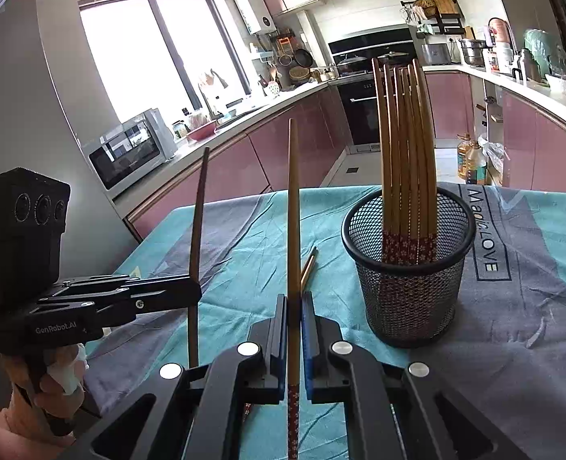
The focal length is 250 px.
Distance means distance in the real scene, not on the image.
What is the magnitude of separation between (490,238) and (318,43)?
2707 mm

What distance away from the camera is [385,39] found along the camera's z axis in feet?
5.480

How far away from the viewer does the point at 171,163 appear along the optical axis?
82.0cm

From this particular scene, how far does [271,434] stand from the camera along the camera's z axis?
133 millimetres

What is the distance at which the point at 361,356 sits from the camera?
6.8 cm

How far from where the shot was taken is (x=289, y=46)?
2.097m

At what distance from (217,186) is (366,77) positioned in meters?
1.678

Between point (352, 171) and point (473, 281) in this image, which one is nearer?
point (473, 281)

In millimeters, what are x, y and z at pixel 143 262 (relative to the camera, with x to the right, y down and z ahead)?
(-273, 61, 426)

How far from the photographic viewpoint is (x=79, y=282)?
0.450ft

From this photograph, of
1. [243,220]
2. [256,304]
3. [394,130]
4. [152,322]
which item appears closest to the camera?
[394,130]

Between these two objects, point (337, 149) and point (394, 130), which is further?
point (337, 149)

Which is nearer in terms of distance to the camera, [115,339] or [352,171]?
[115,339]

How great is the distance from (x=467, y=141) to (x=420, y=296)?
1.709 m

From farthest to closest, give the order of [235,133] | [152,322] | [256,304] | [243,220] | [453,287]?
[235,133] > [243,220] > [152,322] > [256,304] > [453,287]

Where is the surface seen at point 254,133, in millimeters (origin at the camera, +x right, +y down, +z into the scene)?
(-142, -470, 1137)

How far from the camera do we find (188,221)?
1.589 ft

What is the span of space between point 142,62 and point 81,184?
129.6 centimetres

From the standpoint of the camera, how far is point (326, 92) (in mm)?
1945

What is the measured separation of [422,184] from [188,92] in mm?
1849

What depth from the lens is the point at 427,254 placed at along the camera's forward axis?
146 mm

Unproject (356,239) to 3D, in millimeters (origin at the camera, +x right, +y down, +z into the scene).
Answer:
(49, 6, 161)

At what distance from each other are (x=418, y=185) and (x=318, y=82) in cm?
241.1
